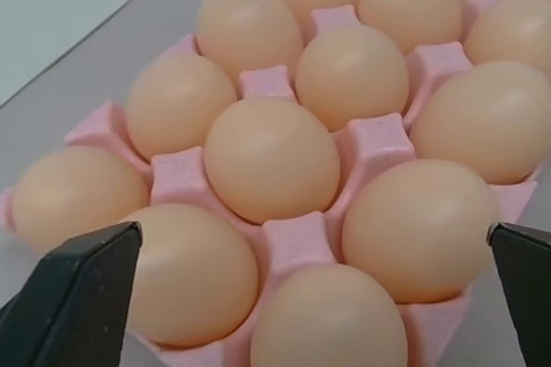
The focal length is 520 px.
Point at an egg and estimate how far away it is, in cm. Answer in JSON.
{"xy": [329, 341], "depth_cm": 11.4}
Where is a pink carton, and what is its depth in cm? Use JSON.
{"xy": [288, 245], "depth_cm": 14.2}
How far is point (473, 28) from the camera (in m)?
0.186
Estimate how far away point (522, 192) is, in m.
0.150
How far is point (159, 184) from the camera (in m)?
0.156
